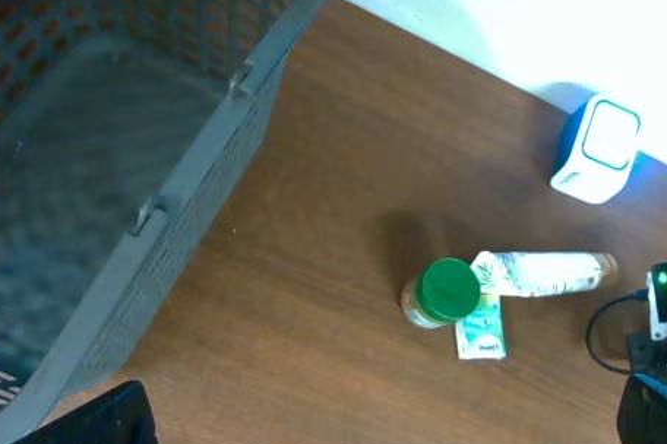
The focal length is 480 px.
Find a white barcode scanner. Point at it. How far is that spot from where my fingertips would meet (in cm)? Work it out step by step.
Where the fingertips would meet: pixel (385, 405), depth: about 9.5 cm
White barcode scanner: pixel (597, 149), depth: about 63.8 cm
Ahead = object depth - fingertip depth = 63.8 - 9.5 = 54.3 cm
Right of the fingertips: about 28.0 cm
Down from the fingertips: about -15.3 cm
Straight-line distance = sqrt(ahead^2 + right^2 + down^2) = sqrt(54.3^2 + 28.0^2 + (-15.3)^2) = 63.0 cm
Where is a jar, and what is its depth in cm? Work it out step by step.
Location: (441, 292)
Edge pixels: (424, 271), (457, 320)
Apparent span = sqrt((457 - 424)^2 + (320 - 271)^2) = 59 px
Physical span: about 6.3 cm
Depth = focal length * physical span / apparent span = 480 * 6.3 / 59 = 51.3 cm
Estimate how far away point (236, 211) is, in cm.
55.4
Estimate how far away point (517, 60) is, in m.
0.69
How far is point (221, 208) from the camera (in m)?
0.55
